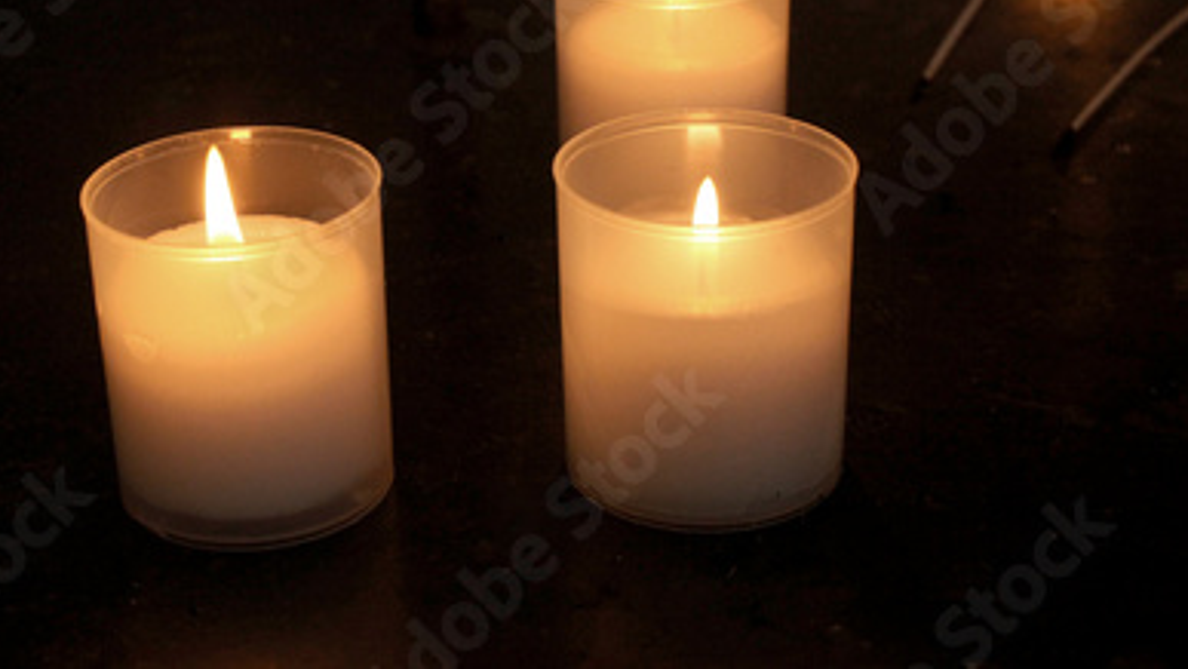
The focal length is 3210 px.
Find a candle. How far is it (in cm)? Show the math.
Pixel: (244, 332)
Opposite edges: (225, 130), (262, 544)
Size in the image = √((262 − 225)² + (544 − 130)²) = 416 px
Physical size ≈ 7.1 cm
Distance from the camera = focal length × physical size ÷ size in the image = 3210 × 7.1 ÷ 416 = 54.8 cm
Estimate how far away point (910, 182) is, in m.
0.677
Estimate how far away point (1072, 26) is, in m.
0.768
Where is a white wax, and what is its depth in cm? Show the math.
Pixel: (716, 351)
Opposite edges: (655, 219), (756, 523)
Size in the image = √((756 − 655)² + (523 − 219)²) = 320 px
Physical size ≈ 5.4 cm
Distance from the camera = focal length × physical size ÷ size in the image = 3210 × 5.4 ÷ 320 = 54.2 cm
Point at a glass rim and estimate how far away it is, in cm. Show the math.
Pixel: (726, 124)
Opposite edges: (554, 164), (858, 170)
Size in the image = √((858 − 554)² + (170 − 164)²) = 304 px
Physical size ≈ 5.4 cm
Distance from the camera = focal length × physical size ÷ size in the image = 3210 × 5.4 ÷ 304 = 57.0 cm
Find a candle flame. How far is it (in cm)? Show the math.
Pixel: (219, 204)
Opposite edges: (210, 148), (225, 240)
Size in the image = √((225 − 210)² + (240 − 148)²) = 93 px
Physical size ≈ 1.6 cm
Distance from the camera = focal length × physical size ÷ size in the image = 3210 × 1.6 ÷ 93 = 55.2 cm
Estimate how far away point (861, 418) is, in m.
0.579
